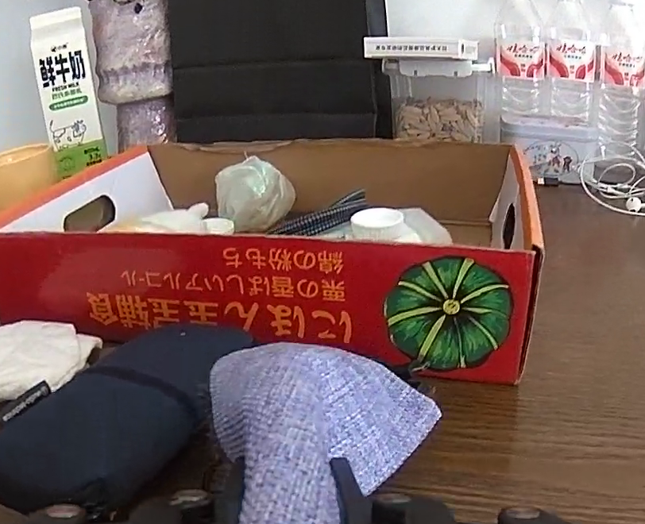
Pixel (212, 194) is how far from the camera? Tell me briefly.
About 533 mm.

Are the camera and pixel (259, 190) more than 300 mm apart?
Yes

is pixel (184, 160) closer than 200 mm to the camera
No

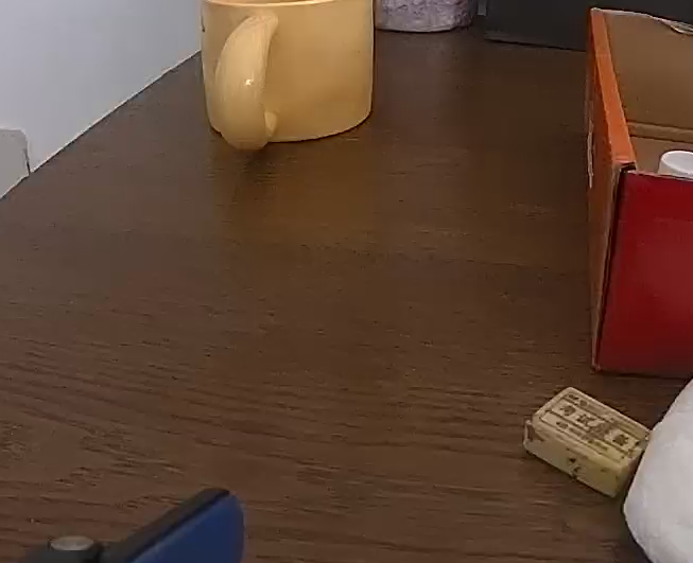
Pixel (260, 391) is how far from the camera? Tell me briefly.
About 251 mm.

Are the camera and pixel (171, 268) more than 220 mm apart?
Yes

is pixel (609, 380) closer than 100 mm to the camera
No

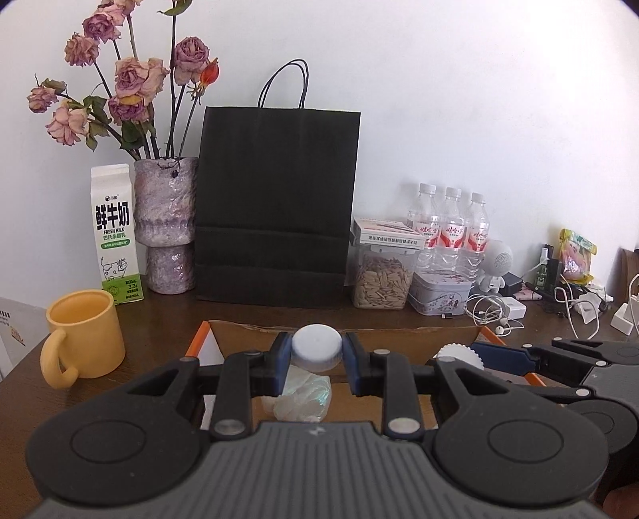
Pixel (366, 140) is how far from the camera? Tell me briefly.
About 543 mm.

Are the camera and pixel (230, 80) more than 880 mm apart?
No

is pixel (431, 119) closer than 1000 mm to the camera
Yes

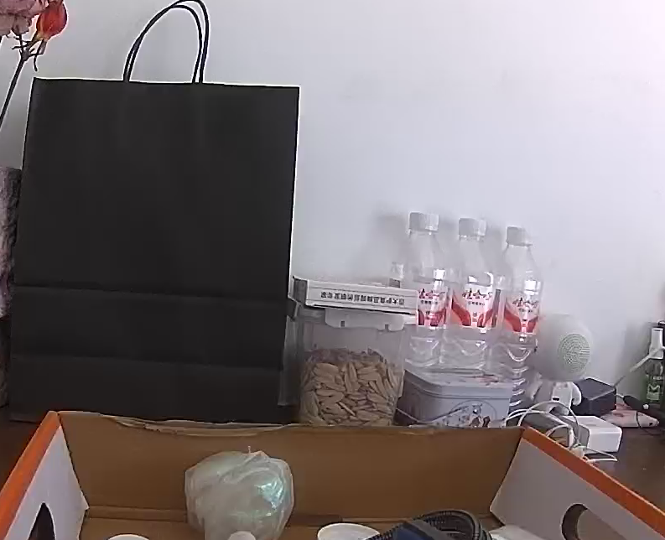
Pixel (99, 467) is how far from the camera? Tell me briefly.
About 358 mm.

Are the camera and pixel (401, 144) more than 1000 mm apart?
No

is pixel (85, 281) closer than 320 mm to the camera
No

